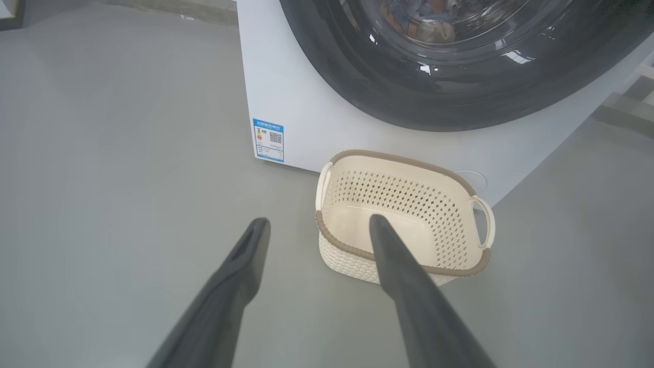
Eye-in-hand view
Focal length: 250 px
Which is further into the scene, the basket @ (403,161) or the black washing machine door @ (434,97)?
The basket.
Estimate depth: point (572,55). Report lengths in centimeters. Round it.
~28 cm.
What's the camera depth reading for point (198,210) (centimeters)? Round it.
~49 cm.
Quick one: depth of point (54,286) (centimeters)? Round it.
~37 cm.
